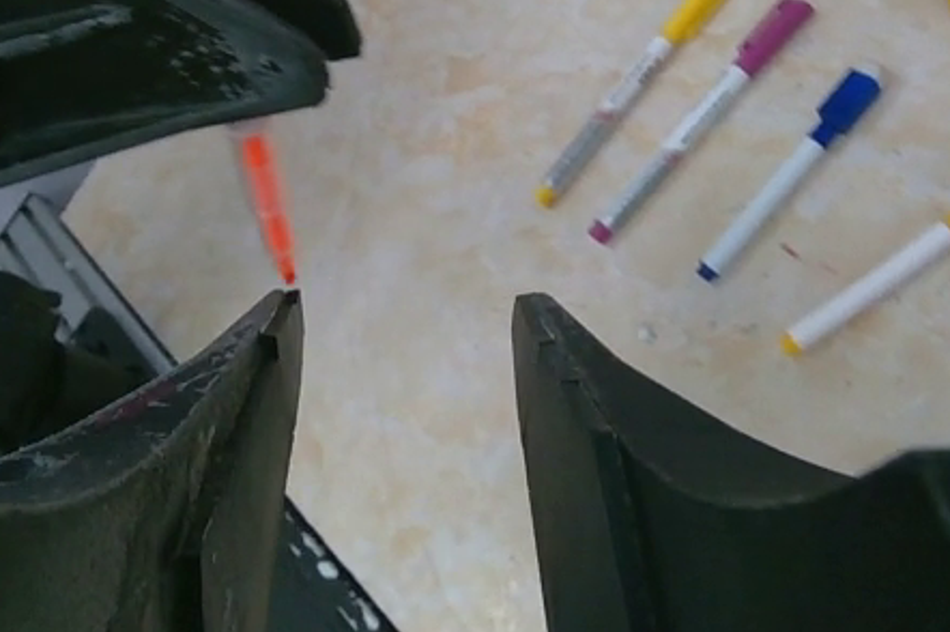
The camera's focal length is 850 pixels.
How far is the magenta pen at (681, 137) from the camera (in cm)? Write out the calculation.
Real span ≈ 13.8 cm
Edges: (595, 237), (801, 0)
Span in pixels = √((801 − 595)² + (237 − 0)²) = 314 px
Distance from the camera = focal length × real span / span in pixels = 850 × 13.8 / 314 = 37.4 cm
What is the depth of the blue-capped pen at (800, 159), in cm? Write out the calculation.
Real span ≈ 10.7 cm
Edges: (704, 275), (876, 69)
Span in pixels = √((876 − 704)² + (275 − 69)²) = 268 px
Distance from the camera = focal length × real span / span in pixels = 850 × 10.7 / 268 = 33.9 cm
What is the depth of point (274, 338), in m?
0.12
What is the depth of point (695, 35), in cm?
40.8
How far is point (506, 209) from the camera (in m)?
0.43
